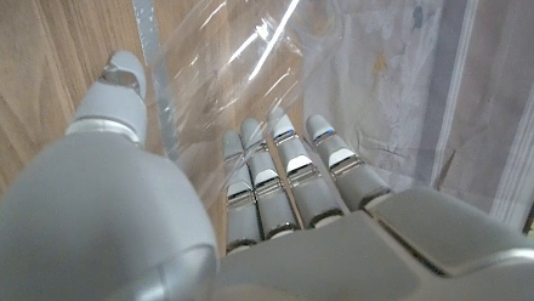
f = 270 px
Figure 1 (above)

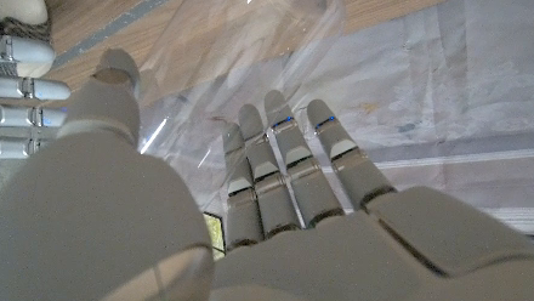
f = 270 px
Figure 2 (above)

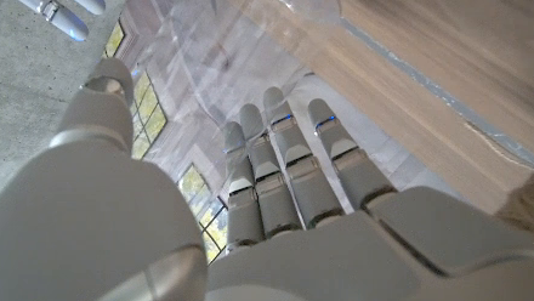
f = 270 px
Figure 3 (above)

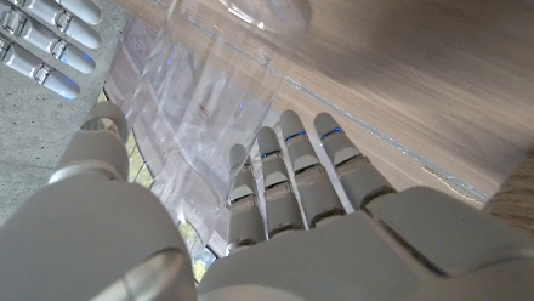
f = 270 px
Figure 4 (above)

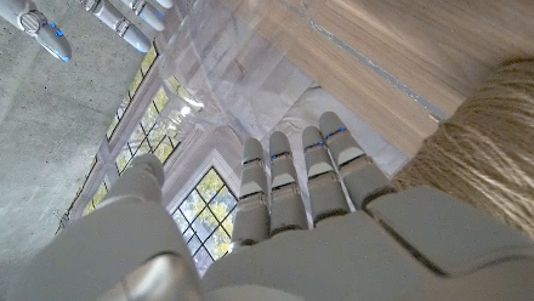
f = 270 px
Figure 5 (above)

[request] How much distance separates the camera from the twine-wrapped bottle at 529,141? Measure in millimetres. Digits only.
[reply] 137
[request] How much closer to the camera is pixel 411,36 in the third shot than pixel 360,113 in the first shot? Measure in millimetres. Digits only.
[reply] 208
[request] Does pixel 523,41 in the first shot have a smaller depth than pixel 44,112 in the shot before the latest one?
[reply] yes
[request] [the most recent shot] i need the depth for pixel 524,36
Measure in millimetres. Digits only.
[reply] 147
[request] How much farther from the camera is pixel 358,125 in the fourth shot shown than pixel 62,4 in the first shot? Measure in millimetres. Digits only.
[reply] 102
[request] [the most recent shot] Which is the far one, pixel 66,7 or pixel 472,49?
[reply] pixel 66,7
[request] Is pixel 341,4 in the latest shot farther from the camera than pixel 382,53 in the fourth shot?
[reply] yes
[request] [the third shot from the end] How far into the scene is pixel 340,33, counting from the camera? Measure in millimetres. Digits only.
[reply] 283
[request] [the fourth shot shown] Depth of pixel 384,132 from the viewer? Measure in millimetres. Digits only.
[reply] 248
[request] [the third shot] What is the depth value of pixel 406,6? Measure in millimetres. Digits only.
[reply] 177
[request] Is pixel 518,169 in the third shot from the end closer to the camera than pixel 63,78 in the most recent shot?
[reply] yes
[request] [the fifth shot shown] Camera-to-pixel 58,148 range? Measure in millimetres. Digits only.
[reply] 898
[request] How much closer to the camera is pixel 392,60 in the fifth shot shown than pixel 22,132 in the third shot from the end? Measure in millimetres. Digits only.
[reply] 509
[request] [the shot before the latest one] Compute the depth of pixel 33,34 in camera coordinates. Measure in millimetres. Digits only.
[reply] 218
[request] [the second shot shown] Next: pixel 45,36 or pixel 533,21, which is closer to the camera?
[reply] pixel 45,36
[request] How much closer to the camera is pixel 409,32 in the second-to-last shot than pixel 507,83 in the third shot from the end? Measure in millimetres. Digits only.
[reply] 53
